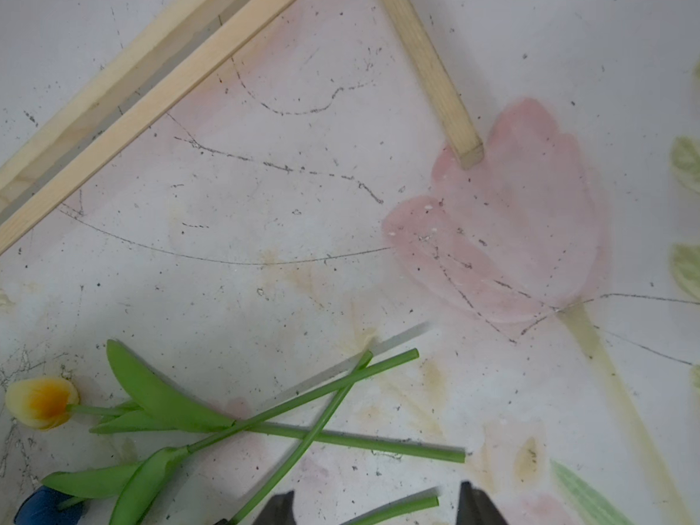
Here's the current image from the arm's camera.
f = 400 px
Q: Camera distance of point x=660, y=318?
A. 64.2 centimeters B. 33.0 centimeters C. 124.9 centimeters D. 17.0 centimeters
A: D.
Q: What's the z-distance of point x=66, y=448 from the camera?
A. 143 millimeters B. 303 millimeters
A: B.
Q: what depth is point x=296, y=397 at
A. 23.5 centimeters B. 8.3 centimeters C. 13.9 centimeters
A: A.
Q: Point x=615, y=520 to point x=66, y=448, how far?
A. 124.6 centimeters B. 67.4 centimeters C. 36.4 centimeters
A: C.
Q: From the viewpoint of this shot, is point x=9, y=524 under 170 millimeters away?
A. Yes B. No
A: B.
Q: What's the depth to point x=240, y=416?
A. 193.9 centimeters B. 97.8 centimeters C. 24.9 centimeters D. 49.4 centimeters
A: C.
